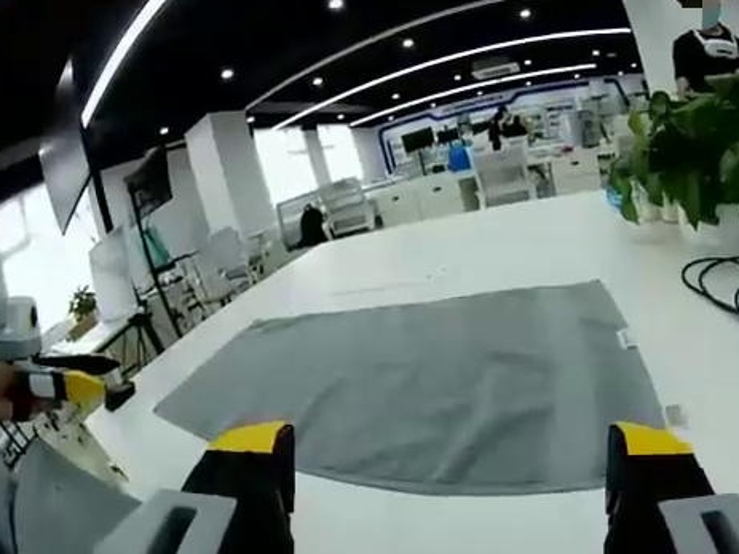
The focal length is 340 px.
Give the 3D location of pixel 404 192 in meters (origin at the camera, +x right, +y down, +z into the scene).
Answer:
(0.304, -0.767, 2.982)

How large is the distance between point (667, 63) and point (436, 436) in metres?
3.737

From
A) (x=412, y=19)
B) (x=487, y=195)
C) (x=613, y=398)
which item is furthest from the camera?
(x=412, y=19)

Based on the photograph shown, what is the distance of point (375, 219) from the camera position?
10.605 ft

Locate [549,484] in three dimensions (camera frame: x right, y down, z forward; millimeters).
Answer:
(122, 154, 185)

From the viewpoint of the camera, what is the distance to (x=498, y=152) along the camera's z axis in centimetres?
260.8

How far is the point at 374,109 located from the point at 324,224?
431.5cm

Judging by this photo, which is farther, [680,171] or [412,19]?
[412,19]

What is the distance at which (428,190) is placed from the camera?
2.870 metres

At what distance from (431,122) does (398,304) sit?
6.210 meters

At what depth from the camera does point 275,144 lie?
5730mm

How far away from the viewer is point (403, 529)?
0.653 feet

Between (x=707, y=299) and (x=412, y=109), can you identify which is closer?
(x=707, y=299)

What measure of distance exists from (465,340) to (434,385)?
0.087 metres

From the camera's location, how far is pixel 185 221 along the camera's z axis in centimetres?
469.8

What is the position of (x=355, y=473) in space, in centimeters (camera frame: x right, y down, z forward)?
(-2.1, 17.6, 26.8)

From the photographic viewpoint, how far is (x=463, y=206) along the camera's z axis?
2.783 metres

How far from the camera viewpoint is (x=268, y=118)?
5.515 metres

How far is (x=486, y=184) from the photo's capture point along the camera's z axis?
2.679 m

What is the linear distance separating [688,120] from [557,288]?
0.343 m

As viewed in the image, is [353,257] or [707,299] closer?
[707,299]

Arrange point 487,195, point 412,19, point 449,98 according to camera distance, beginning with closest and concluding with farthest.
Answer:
point 487,195 → point 412,19 → point 449,98

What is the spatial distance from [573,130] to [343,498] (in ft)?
12.226
